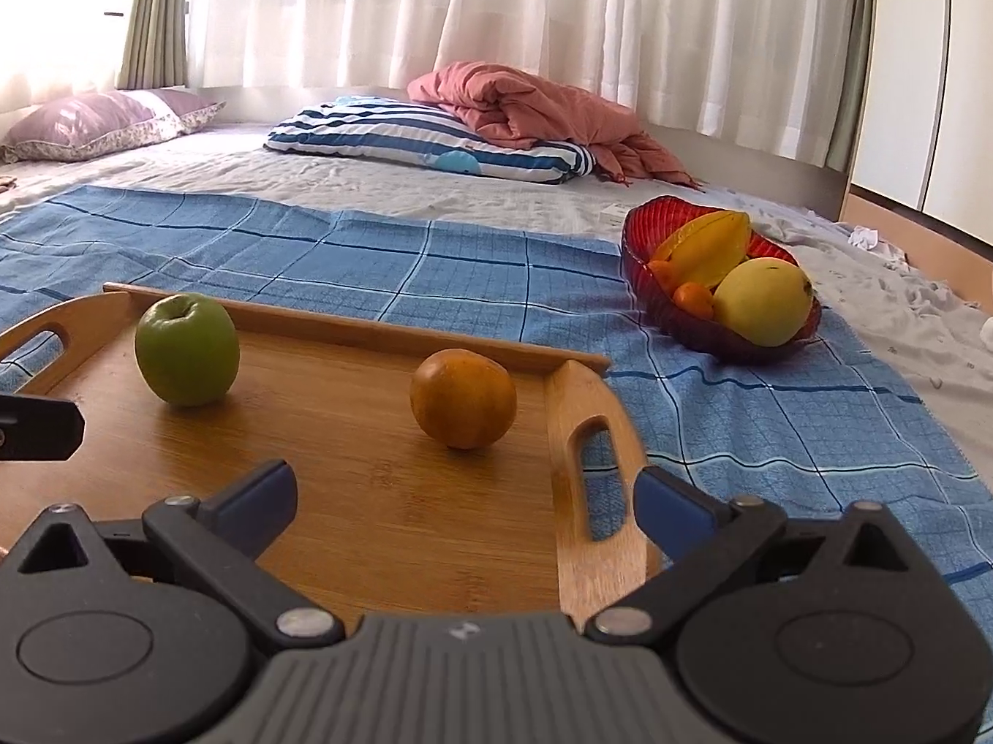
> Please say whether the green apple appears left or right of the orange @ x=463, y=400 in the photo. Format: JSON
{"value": "left"}
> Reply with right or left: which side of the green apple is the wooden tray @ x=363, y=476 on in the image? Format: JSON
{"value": "right"}
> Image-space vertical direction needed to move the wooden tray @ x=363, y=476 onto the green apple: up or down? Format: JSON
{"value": "up"}
